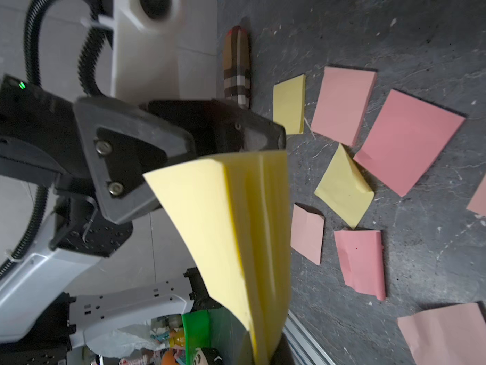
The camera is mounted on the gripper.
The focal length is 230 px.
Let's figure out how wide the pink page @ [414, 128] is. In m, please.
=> The breadth of the pink page @ [414, 128] is about 0.073 m.
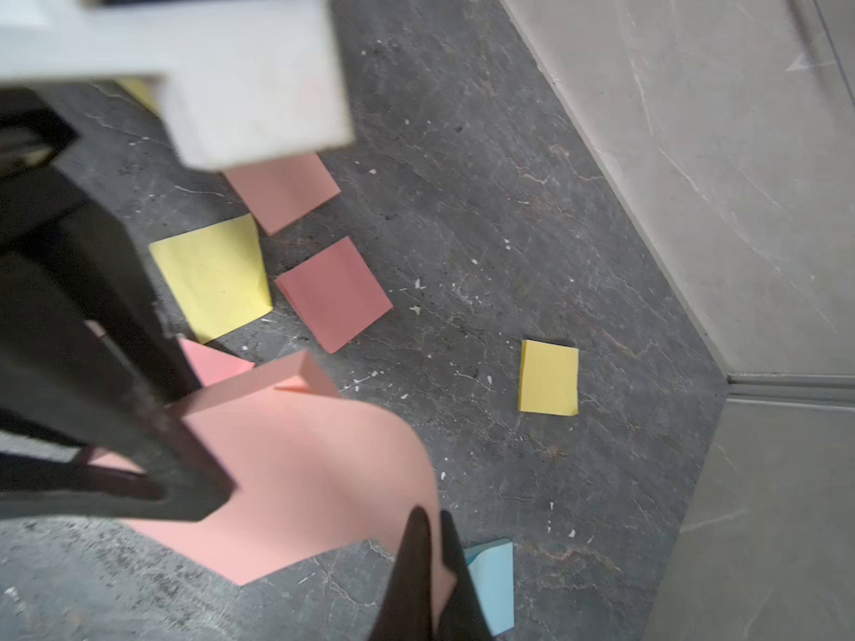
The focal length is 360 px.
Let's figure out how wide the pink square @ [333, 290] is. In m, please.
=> The breadth of the pink square @ [333, 290] is about 0.073 m.
